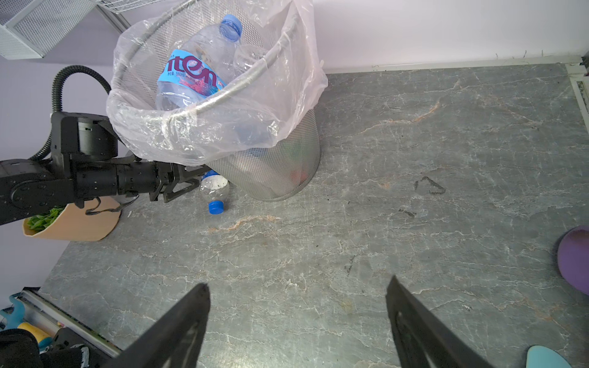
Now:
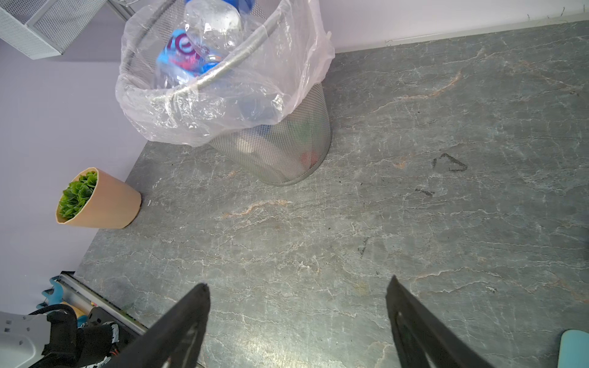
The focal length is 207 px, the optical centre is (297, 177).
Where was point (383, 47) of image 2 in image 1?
[370, 72]
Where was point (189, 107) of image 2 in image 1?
[186, 131]
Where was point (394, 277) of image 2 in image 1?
[378, 295]
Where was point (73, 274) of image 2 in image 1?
[37, 291]
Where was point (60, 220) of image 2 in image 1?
[27, 232]
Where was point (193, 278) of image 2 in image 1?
[175, 296]
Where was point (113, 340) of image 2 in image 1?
[83, 365]
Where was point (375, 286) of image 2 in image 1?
[360, 304]
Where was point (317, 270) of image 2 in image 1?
[305, 288]
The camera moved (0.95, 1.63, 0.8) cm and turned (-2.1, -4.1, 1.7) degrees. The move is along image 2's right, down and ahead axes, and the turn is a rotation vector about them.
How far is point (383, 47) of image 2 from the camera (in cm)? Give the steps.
Match in image 1: (370, 72)
Lens distortion: small, but non-square pixels can throw off triangulation
Estimated depth ≈ 51.0 cm
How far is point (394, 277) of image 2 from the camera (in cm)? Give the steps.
Match in image 1: (378, 295)
Lens distortion: small, but non-square pixels can throw off triangulation
Estimated depth ≈ 31.7 cm
